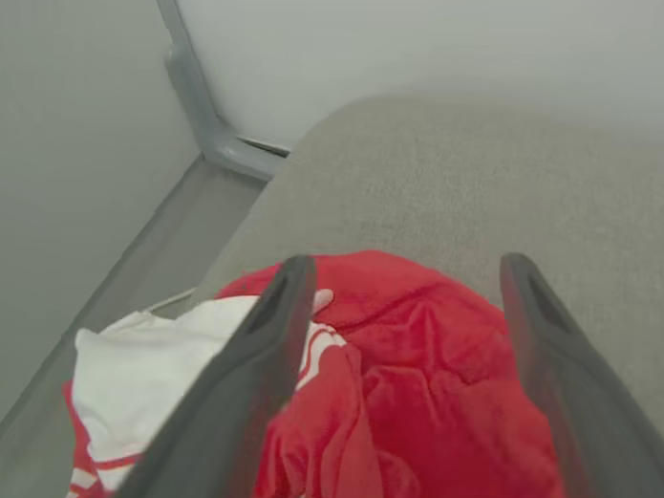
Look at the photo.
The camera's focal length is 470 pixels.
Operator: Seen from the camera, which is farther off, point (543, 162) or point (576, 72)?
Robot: point (576, 72)
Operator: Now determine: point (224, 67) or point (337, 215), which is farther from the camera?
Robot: point (224, 67)
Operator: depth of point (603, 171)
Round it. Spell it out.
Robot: twelve inches
